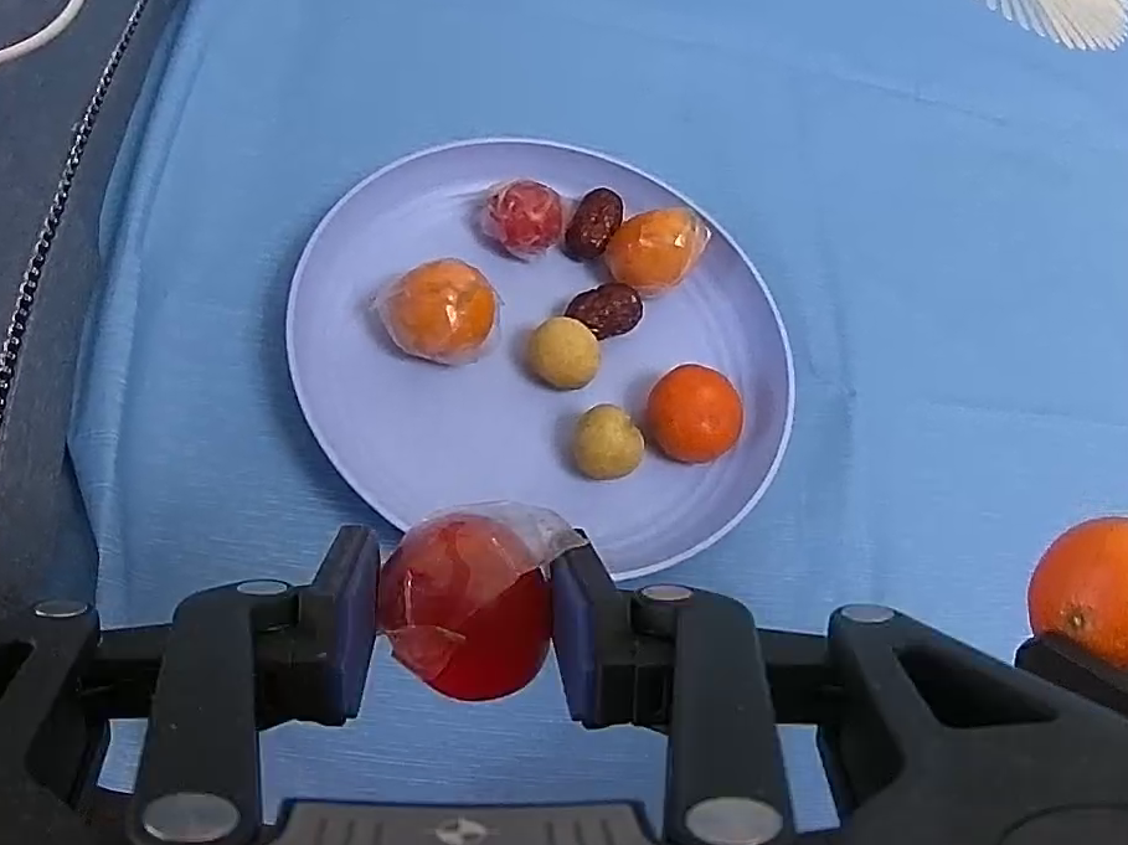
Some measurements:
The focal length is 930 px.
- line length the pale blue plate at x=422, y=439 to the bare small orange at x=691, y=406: 9.9 centimetres.
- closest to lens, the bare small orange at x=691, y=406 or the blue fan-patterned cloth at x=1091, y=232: The bare small orange.
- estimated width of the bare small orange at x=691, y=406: 3.5 centimetres.
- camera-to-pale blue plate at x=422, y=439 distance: 33.2 centimetres.
